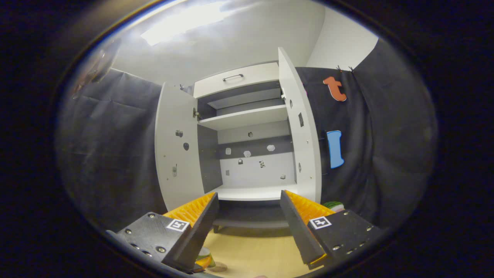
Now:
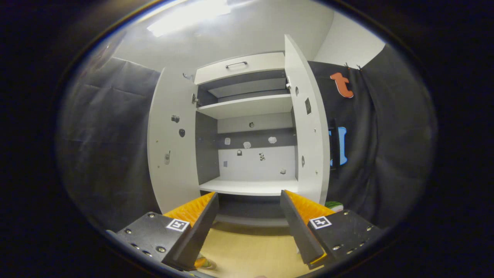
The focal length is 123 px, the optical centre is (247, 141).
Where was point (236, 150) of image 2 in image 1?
[237, 159]
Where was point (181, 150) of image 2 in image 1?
[186, 162]
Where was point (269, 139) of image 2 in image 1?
[268, 147]
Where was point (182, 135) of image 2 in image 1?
[186, 148]
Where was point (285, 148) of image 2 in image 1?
[284, 154]
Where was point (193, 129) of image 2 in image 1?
[195, 142]
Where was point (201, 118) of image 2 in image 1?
[202, 130]
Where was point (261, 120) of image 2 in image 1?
[259, 130]
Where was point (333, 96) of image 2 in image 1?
[326, 101]
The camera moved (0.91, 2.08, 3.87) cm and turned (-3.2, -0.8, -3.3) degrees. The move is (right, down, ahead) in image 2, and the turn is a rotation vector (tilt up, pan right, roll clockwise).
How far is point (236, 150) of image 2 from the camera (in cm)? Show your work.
Match in image 1: (237, 159)
Lens distortion: small
With the camera's turn undone = (237, 159) rotated by (3.2, 0.8, 3.3) degrees = (238, 151)
Disparity in x = 238 - 236 = 2 px, too small to triangulate
Estimated depth ≈ 79.7 cm
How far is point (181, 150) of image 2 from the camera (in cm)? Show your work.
Match in image 1: (186, 162)
Lens distortion: too large to triangulate
Estimated depth ≈ 44.1 cm
